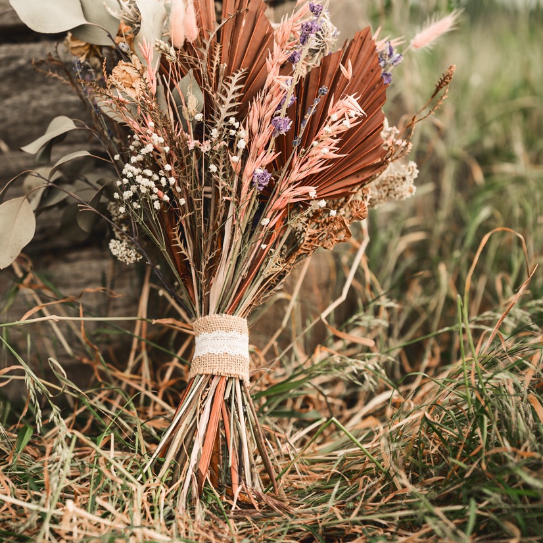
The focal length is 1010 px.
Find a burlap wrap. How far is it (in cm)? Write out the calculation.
Position in the image: (221, 347)
Edges: (219, 375), (223, 313)
Apparent size = √((223 − 219)² + (375 − 313)²) = 62 px
True size ≈ 5.0 cm
Distance = focal length × true size / apparent size = 1010 × 5.0 / 62 = 81.5 cm
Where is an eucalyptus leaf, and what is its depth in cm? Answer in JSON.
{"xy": [150, 24], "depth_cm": 84.5}
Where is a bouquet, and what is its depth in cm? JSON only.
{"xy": [219, 167], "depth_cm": 83.1}
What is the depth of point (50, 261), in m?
1.114
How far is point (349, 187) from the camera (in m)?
0.839
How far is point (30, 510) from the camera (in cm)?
78.5
